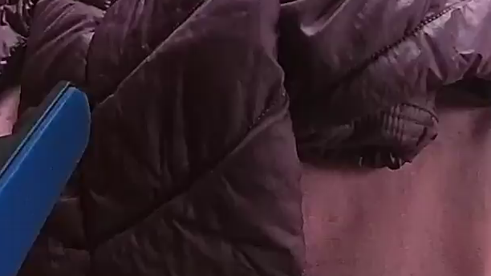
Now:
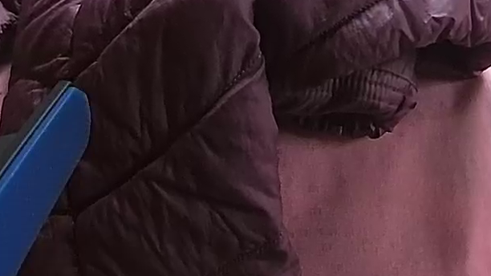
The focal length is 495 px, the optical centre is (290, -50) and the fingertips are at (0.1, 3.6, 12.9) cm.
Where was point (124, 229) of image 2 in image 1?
[145, 266]
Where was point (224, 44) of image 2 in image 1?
[248, 82]
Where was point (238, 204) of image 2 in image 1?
[262, 243]
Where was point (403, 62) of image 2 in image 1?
[426, 95]
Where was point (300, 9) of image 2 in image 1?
[326, 46]
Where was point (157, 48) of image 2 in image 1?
[178, 84]
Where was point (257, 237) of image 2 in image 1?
[281, 275]
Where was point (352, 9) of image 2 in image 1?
[379, 46]
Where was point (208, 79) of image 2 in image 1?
[232, 118]
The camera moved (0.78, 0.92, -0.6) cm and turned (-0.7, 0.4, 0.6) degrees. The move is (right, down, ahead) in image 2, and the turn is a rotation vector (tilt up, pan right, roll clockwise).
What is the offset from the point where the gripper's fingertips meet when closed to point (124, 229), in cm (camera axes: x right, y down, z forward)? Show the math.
Match in image 1: (145, 266)
Lens distortion: too large to triangulate
Depth by eye ≈ 14.5 cm
Right of the camera ≈ -5.8 cm
Down from the camera ≈ 9.7 cm
From the fingertips = (right, down, depth) − fingertips = (-5.8, 9.7, 14.5) − (0.1, 3.6, 12.9) = (-5.9, 6.1, 1.6) cm
Between the fingers? no
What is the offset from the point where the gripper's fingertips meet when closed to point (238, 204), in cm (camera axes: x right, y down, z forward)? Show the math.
Match in image 1: (262, 243)
Lens distortion: too large to triangulate
Depth by eye ≈ 14.4 cm
Right of the camera ≈ -1.7 cm
Down from the camera ≈ 8.2 cm
From the fingertips = (right, down, depth) − fingertips = (-1.7, 8.2, 14.4) − (0.1, 3.6, 12.9) = (-1.8, 4.6, 1.5) cm
Between the fingers? no
